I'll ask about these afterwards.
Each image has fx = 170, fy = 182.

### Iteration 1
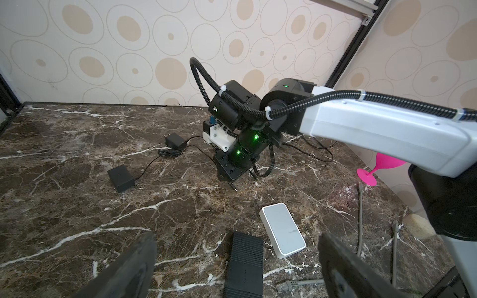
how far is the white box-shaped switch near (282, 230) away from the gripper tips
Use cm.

33.2 centimetres.


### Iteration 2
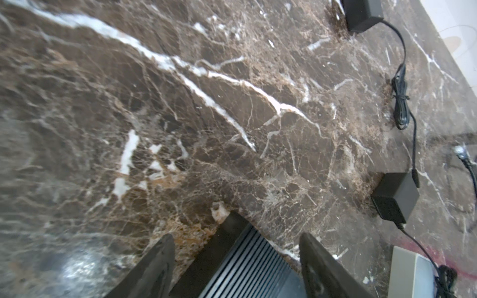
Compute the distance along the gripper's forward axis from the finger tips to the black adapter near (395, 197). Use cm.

8.2 centimetres.


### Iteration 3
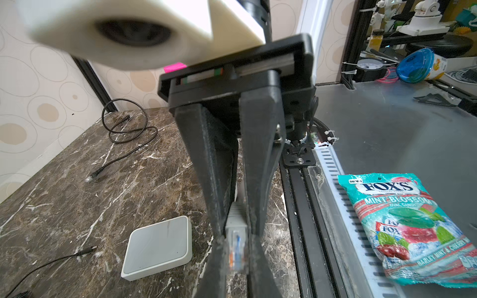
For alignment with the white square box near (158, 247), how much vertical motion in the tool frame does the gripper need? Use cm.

17.1 centimetres down.

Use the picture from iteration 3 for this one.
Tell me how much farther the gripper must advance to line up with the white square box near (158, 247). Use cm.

11.7 centimetres.


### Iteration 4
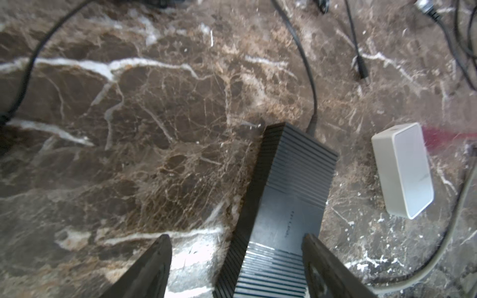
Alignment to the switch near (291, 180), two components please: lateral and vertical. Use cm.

4.6 centimetres right, 0.6 centimetres up.


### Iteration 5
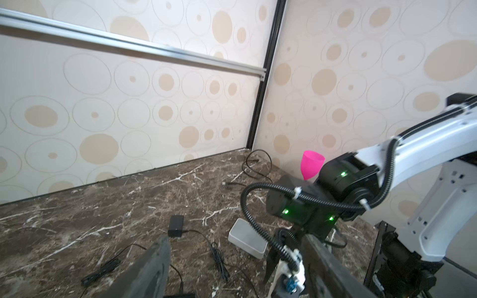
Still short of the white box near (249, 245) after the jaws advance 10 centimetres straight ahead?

Yep.


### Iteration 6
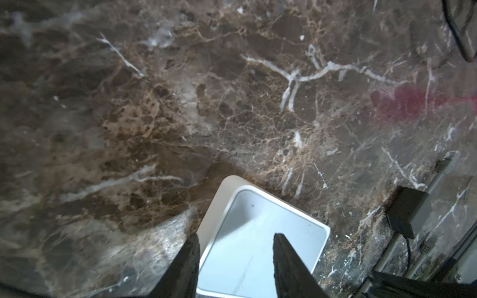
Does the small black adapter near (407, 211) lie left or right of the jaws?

Right.

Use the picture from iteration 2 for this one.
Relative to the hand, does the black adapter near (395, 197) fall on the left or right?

Right.

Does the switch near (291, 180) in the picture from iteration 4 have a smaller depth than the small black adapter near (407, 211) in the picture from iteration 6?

Yep.

